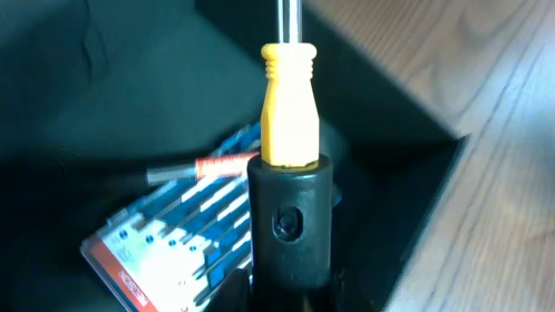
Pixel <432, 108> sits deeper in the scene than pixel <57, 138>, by 8.8 cm.
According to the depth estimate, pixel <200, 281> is 18.8 cm from the camera.
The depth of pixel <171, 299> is 18.2 cm.
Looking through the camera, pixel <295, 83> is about 7.9 cm away.
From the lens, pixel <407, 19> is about 31.2 cm away.
